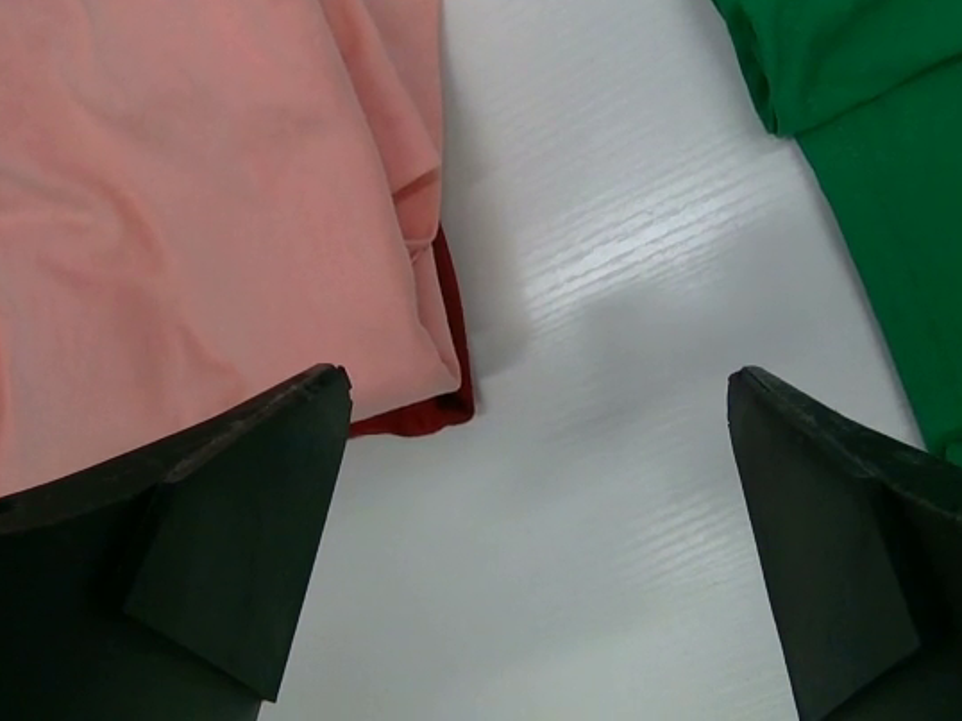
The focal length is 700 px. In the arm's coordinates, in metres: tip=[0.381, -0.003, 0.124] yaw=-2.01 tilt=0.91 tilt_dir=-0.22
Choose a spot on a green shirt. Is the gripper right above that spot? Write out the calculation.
Green shirt: pixel (927, 15)
Spot straight below the gripper: (625, 342)
Offset right in the picture ≈ 0.097 m
Offset up in the picture ≈ 0.104 m
Picture right, in the arm's axes = (cos(yaw), sin(yaw)) = (cos(-2.01), sin(-2.01)) = (-0.425, -0.905)
Picture up, in the arm's axes = (-sin(yaw), cos(yaw)) = (0.905, -0.425)
Move = offset right * picture right + offset up * picture up = 0.097 * (-0.425, -0.905) + 0.104 * (0.905, -0.425) = (0.053, -0.132) m
New position = tip + move = (0.381, -0.003) + (0.053, -0.132) = (0.434, -0.135) m
Distance to move = sqrt(0.053^2 + (-0.132)^2) = 0.142 m
Lined up (within 0.02 m)? 0.142 >= 0.02, so no
